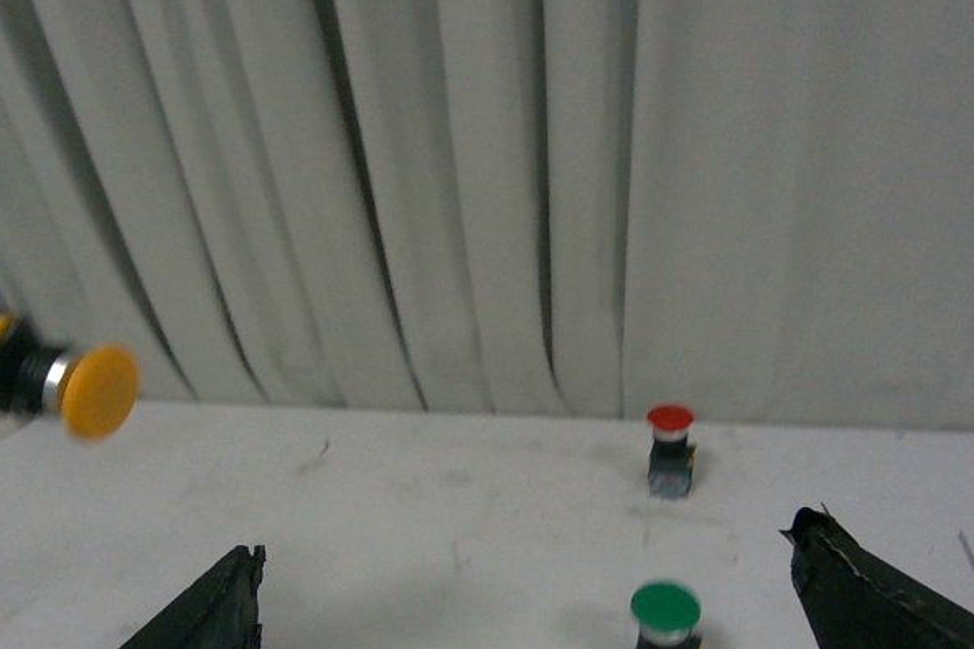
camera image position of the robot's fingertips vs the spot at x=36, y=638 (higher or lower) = higher
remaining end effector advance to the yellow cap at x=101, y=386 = 0.13 meters
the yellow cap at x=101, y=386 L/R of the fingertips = left
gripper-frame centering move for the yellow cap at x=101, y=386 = left by 0.14 meters / down by 0.05 meters
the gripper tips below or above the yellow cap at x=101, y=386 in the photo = below
